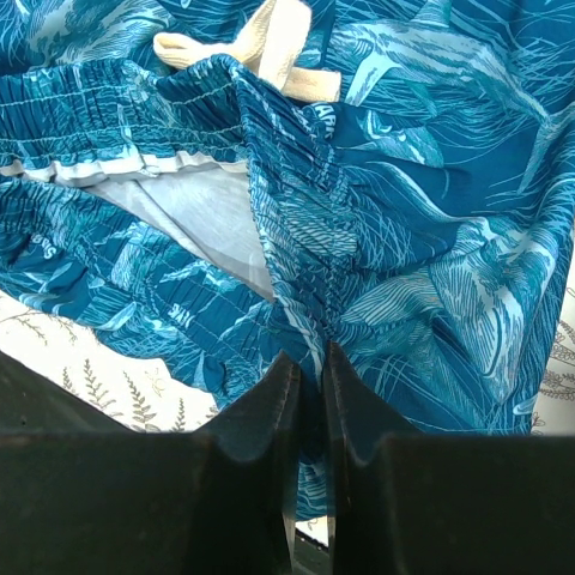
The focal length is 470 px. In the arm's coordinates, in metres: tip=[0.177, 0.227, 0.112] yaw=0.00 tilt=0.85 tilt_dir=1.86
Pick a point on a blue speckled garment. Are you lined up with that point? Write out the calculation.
Blue speckled garment: at (415, 209)
Spot straight below the gripper: (313, 353)
Gap right in the picture ~ 0.024 m
Gap up in the picture ~ 0.050 m
Picture right, in the arm's axes = (cos(yaw), sin(yaw)) = (cos(0.00), sin(0.00)) = (1.000, 0.000)
Picture up, in the arm's axes = (-sin(yaw), cos(yaw)) = (0.000, 1.000)
Move = gap right * picture right + gap up * picture up = 0.024 * (1.000, 0.000) + 0.050 * (0.000, 1.000) = (0.024, 0.050) m
New position = tip + move = (0.177, 0.227) + (0.024, 0.050) = (0.201, 0.277) m
Distance to move = sqrt(0.024**2 + 0.050**2) = 0.055 m
Lined up (within 0.02 m)? 0.055 >= 0.02, so no
